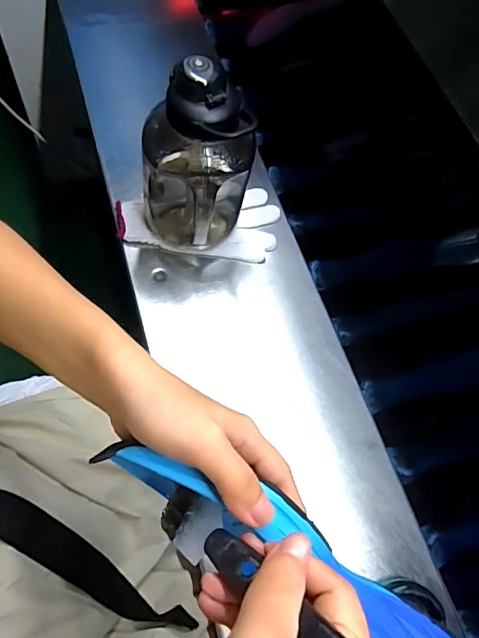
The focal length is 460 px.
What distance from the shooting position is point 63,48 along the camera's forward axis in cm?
104.1

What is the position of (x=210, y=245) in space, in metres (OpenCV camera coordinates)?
(-0.040, -0.100, 0.625)

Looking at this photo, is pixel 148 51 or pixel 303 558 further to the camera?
pixel 148 51

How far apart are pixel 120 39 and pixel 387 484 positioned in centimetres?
83.1

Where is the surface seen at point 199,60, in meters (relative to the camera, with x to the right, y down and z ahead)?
(-0.039, -0.251, 0.447)

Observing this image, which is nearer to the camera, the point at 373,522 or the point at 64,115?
the point at 373,522

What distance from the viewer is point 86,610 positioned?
38.2 centimetres

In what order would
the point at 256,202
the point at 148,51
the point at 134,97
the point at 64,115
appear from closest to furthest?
the point at 256,202 → the point at 134,97 → the point at 148,51 → the point at 64,115

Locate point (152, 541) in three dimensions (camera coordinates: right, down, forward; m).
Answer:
(-0.093, 0.236, 0.488)

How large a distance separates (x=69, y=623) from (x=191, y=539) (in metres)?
0.196

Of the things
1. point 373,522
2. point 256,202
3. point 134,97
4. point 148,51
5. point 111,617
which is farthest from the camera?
point 148,51

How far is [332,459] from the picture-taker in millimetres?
526

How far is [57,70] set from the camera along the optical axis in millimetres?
1091

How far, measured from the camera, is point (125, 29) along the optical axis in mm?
815

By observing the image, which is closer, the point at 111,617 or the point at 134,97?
the point at 111,617

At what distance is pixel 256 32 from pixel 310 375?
2.521ft

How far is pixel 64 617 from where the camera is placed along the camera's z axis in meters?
0.359

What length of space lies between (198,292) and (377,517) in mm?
341

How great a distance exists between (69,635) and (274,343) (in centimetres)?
35.8

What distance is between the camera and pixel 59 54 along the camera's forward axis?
1056 millimetres

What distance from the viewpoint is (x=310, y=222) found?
0.739 m

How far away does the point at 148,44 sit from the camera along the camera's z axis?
0.825 metres

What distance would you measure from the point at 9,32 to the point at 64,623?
1155 millimetres
